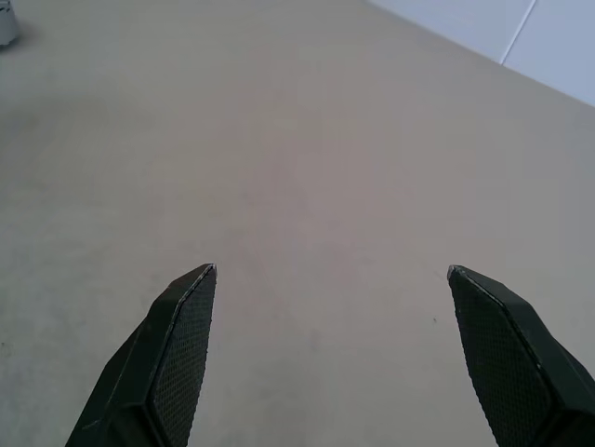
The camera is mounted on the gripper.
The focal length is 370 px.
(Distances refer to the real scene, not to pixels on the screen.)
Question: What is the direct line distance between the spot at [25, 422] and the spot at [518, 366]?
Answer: 16.2 cm.

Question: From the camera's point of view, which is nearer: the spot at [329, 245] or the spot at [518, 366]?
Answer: The spot at [518, 366].

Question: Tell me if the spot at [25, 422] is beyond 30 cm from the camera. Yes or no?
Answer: No.

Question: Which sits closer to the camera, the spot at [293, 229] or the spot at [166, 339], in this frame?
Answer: The spot at [166, 339].

